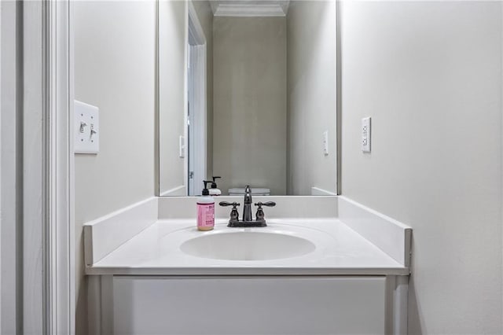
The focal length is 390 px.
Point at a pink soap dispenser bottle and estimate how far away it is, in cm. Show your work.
Position in the image: (205, 210)
Endpoints: (205, 180), (205, 230)
Size in pixels = 230 - 180 = 50 px
True size ≈ 16.3 cm
Distance = focal length × true size / size in pixels = 390 × 16.3 / 50 = 127.1 cm
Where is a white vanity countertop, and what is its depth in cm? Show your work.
Position in the image: (314, 263)
Endpoints: (86, 270), (406, 267)
Size in pixels = √((406 - 86)² + (270 - 267)²) = 320 px
True size ≈ 84.3 cm
Distance = focal length × true size / size in pixels = 390 × 84.3 / 320 = 102.7 cm
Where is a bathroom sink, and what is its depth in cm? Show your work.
Position in the image: (247, 245)
Endpoints: (180, 245), (315, 247)
Size in pixels = √((315 - 180)² + (247 - 245)²) = 135 px
True size ≈ 44.2 cm
Distance = focal length × true size / size in pixels = 390 × 44.2 / 135 = 127.7 cm
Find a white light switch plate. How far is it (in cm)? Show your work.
Position in the image: (86, 128)
Endpoints: (84, 103), (88, 152)
Size in pixels = √((88 - 84)² + (152 - 103)²) = 49 px
True size ≈ 12.0 cm
Distance = focal length × true size / size in pixels = 390 × 12.0 / 49 = 95.5 cm
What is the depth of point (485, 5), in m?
0.722
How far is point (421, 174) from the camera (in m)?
0.895
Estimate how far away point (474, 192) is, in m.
0.743
